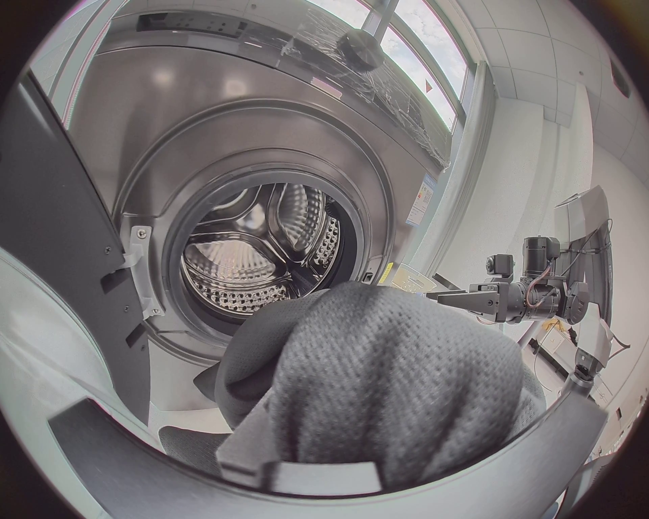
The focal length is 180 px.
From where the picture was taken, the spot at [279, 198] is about forty-seven centimetres away.
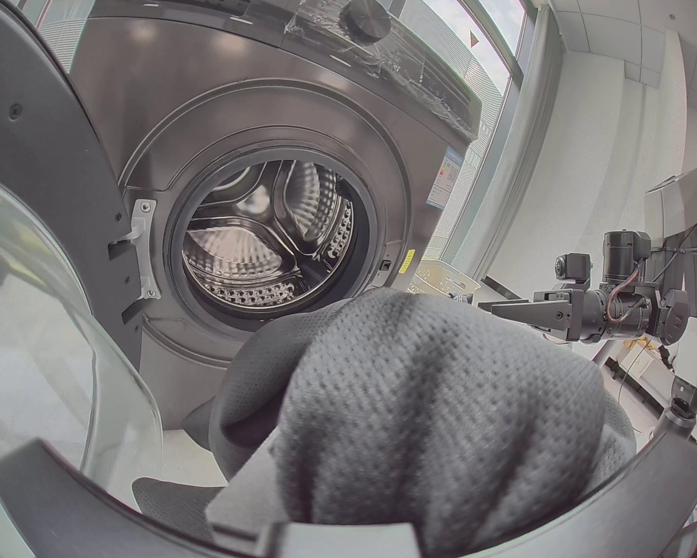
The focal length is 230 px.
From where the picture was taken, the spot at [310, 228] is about sixty-five centimetres away.
